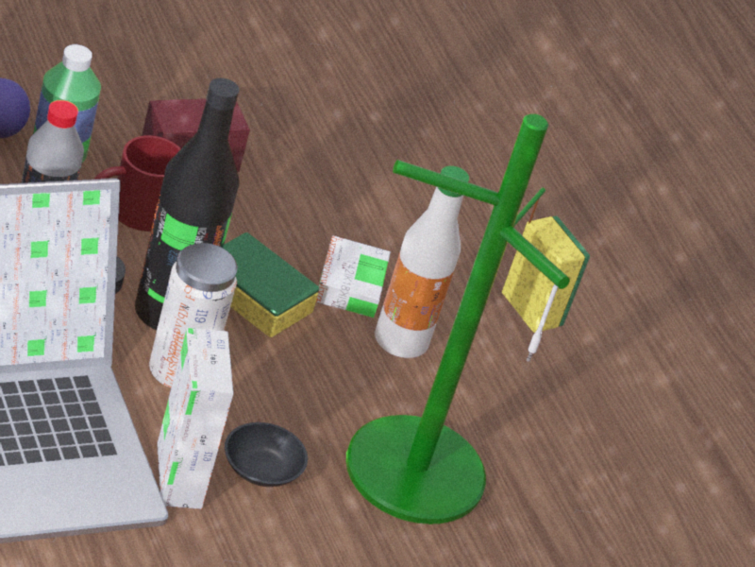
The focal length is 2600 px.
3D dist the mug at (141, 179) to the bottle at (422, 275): 0.33 m
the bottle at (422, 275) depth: 2.71 m
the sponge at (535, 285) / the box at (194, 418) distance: 0.37 m
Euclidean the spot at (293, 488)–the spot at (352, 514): 0.07 m
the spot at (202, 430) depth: 2.48 m
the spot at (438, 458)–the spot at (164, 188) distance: 0.39 m
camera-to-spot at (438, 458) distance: 2.66 m
